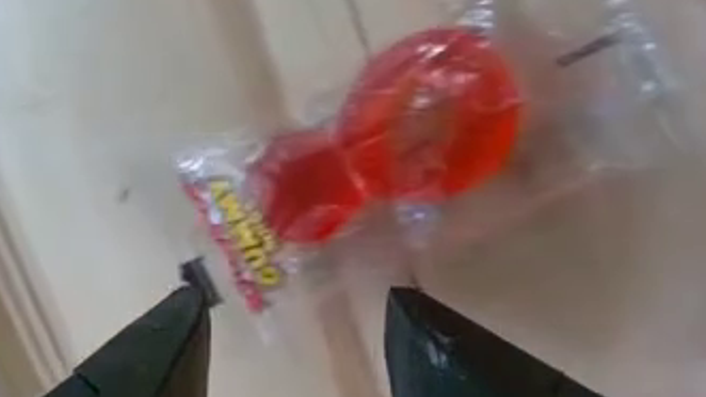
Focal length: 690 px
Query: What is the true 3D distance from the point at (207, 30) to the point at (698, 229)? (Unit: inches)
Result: 3.2in.
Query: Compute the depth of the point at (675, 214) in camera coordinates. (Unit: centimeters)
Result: 10.9cm.
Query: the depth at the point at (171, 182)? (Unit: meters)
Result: 0.125m.
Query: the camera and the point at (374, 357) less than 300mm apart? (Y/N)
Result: Y.
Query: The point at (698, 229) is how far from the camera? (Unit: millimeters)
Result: 109mm.
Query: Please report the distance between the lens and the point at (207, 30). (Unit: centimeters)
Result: 11.6cm.
